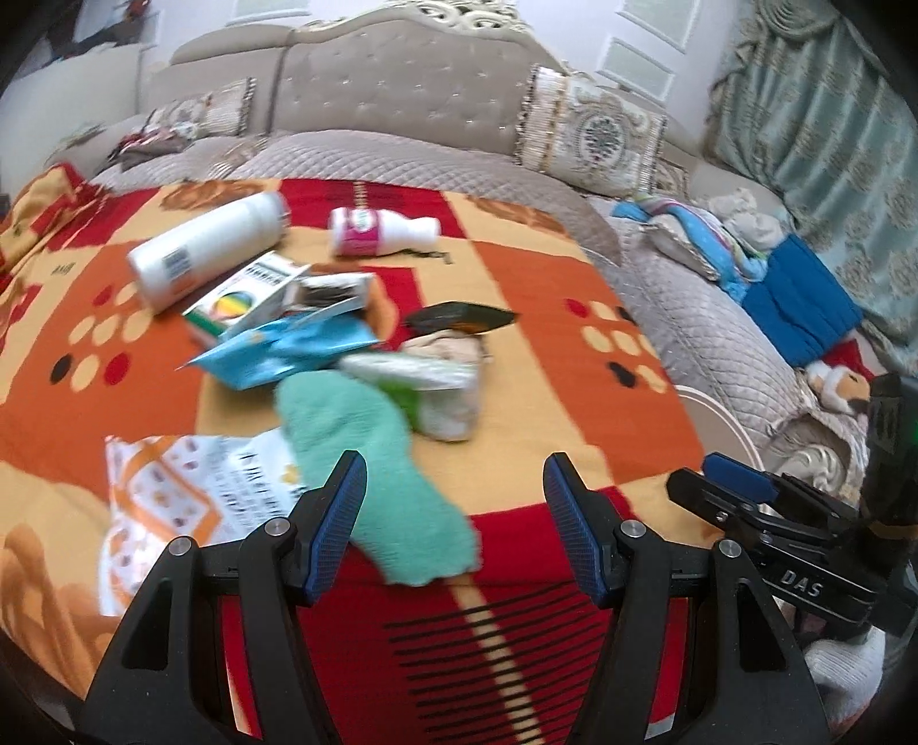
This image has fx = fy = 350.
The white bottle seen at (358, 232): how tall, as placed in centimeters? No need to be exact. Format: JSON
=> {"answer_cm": 5}
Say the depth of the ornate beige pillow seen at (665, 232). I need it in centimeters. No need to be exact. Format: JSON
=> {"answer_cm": 95}
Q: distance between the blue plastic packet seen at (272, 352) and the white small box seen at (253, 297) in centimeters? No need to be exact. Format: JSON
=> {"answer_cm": 8}
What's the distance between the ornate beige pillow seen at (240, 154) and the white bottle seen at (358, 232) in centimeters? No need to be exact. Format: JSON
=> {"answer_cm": 118}
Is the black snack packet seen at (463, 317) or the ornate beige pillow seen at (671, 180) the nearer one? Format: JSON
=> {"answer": "black snack packet"}
